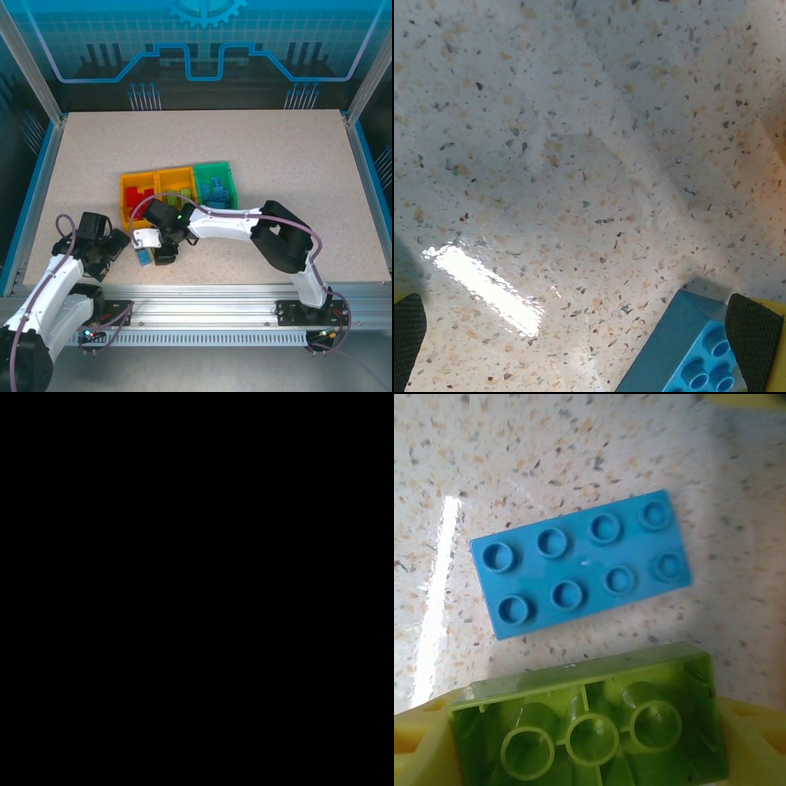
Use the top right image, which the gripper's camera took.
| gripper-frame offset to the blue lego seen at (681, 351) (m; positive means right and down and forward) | [0.04, 0.04, 0.02] |
